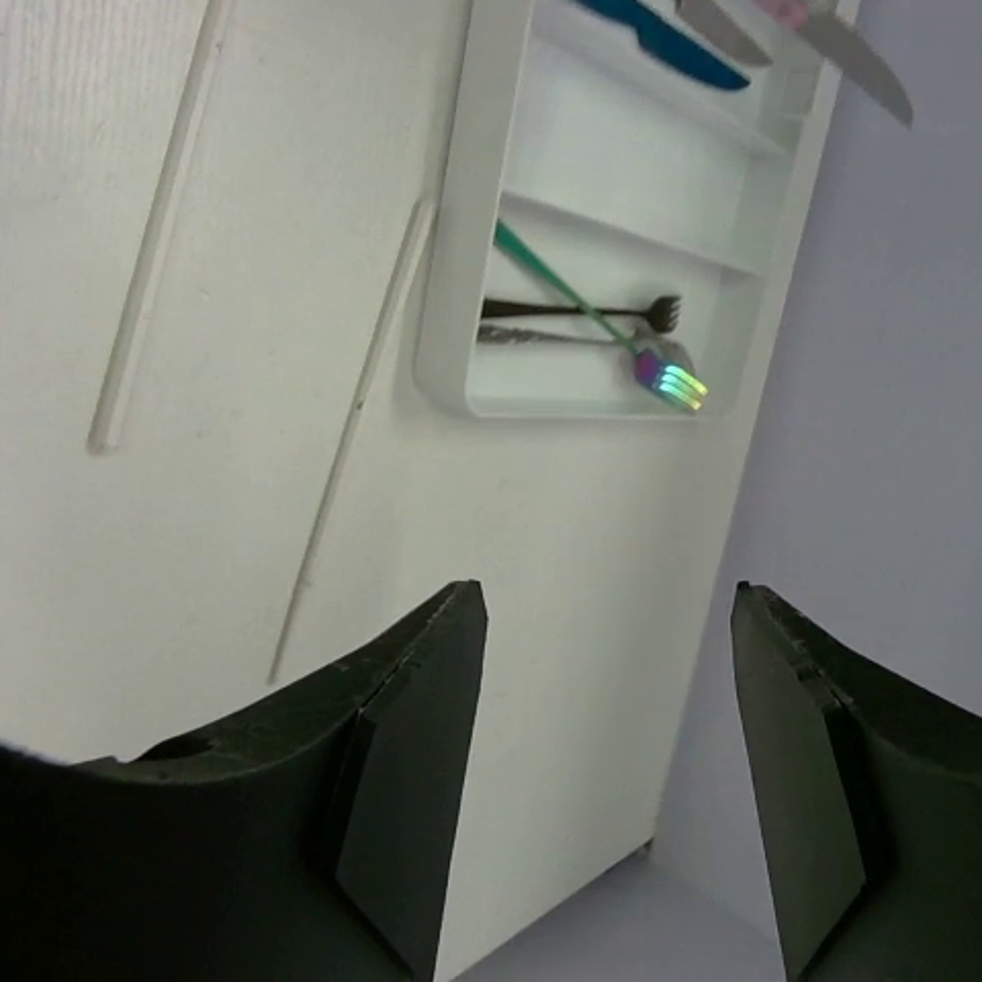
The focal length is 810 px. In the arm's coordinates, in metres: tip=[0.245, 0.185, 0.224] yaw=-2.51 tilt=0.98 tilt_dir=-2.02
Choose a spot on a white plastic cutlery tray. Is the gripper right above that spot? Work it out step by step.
White plastic cutlery tray: pixel (641, 179)
Going straight down, the gripper lands at: (94, 377)
Gap right in the picture ≈ 0.309 m
Gap up in the picture ≈ 0.041 m
Picture right, in the arm's axes = (cos(yaw), sin(yaw)) = (cos(-2.51), sin(-2.51)) = (-0.807, -0.590)
Picture up, in the arm's axes = (-sin(yaw), cos(yaw)) = (0.590, -0.807)
Move = gap right * picture right + gap up * picture up = 0.309 * (-0.807, -0.590) + 0.041 * (0.590, -0.807) = (-0.225, -0.215) m
New position = tip + move = (0.245, 0.185) + (-0.225, -0.215) = (0.020, -0.030) m
Distance to move = sqrt((-0.225)^2 + (-0.215)^2) = 0.311 m
Lined up (within 0.02 m)? 0.311 >= 0.02, so no
